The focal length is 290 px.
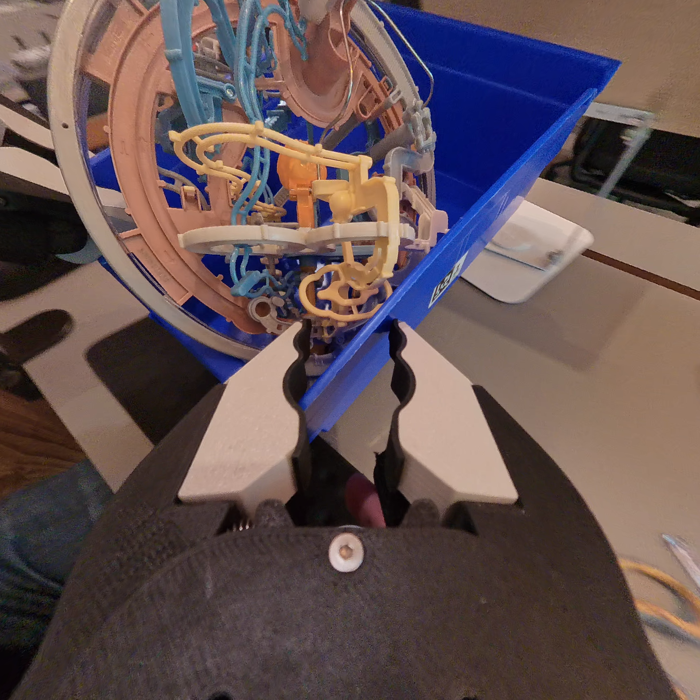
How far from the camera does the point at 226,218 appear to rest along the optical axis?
0.503 feet

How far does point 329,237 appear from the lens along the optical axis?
117mm

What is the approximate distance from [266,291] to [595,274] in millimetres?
455

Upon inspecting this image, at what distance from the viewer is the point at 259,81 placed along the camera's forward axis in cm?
14.7

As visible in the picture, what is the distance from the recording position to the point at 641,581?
219 mm

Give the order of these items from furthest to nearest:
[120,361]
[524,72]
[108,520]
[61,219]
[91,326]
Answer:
[91,326]
[120,361]
[524,72]
[61,219]
[108,520]

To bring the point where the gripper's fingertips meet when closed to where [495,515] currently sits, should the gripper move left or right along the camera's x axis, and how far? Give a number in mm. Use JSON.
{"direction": "right", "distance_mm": 29}

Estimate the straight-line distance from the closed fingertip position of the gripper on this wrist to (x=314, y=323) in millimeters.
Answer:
19

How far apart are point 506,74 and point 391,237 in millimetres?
206

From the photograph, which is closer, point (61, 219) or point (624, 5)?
point (61, 219)

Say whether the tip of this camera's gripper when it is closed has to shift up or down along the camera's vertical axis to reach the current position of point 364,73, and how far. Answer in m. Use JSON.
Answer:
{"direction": "up", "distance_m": 0.138}

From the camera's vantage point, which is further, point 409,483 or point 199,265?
point 199,265

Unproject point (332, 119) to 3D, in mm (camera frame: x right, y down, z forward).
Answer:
(-10, -130, 166)

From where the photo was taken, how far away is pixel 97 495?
0.40m

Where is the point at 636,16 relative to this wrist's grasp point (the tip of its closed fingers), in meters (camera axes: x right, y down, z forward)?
(0.218, -0.239, 0.071)

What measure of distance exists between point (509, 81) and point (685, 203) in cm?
140.9

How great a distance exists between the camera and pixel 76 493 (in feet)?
1.29

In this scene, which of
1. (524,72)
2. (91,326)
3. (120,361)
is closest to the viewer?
(524,72)

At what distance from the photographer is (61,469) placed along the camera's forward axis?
62.9 centimetres

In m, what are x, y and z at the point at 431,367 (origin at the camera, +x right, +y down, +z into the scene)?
(0.027, 0.006, 0.099)

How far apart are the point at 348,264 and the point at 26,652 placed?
1.790ft

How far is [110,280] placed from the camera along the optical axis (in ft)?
1.30

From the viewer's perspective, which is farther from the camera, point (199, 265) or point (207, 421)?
point (199, 265)

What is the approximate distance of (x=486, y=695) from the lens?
3.6 centimetres

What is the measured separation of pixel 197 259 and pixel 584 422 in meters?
0.35

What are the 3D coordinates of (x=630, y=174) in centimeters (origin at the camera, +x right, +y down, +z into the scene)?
(103.5, -64.7, 108.5)

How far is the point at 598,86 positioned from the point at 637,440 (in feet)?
0.95
